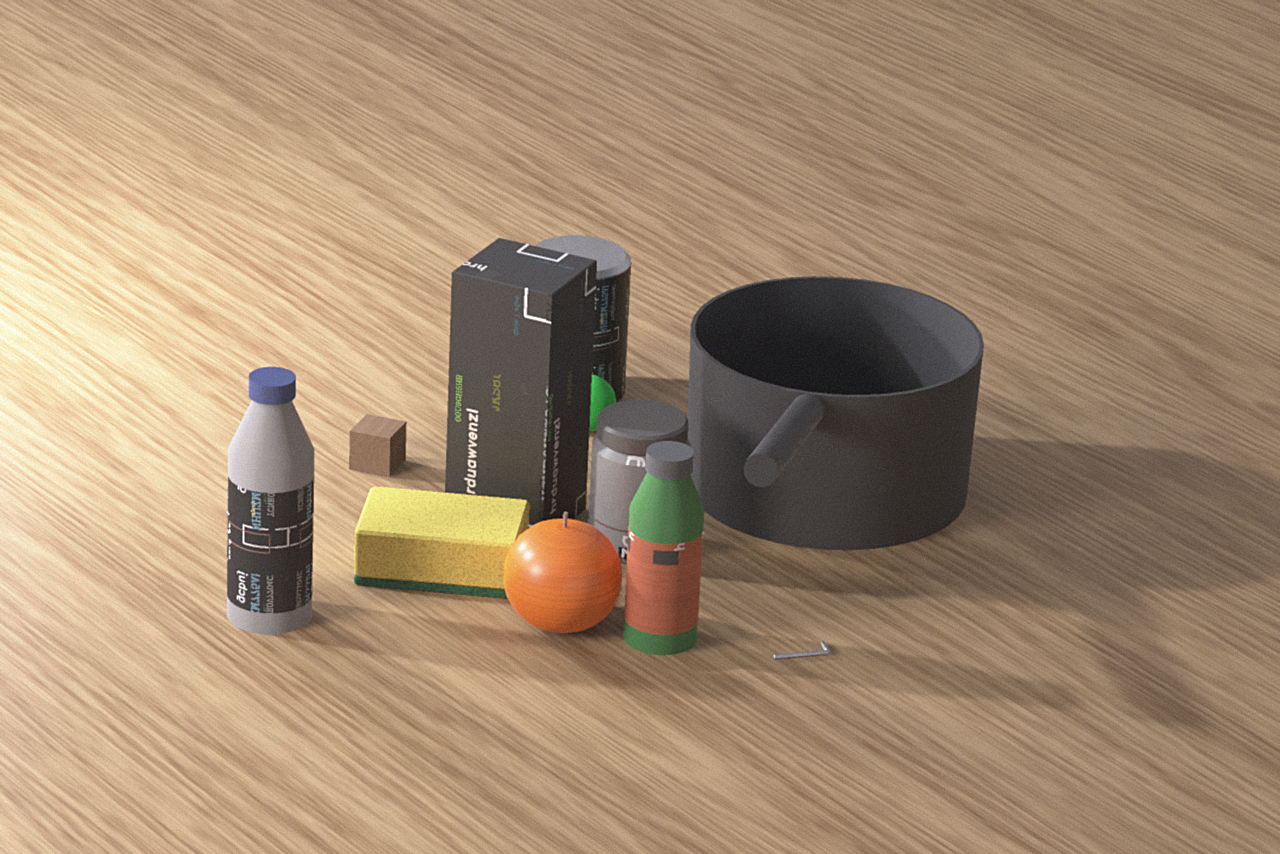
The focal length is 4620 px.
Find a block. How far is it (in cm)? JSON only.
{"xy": [377, 445], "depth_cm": 316.6}
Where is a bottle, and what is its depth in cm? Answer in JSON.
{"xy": [270, 510], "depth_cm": 292.0}
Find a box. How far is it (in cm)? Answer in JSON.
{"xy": [521, 377], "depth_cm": 304.2}
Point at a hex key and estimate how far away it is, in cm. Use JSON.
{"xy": [805, 654], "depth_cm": 296.2}
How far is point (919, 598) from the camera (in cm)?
304.5
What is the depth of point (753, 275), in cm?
351.8
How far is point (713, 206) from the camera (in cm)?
363.9
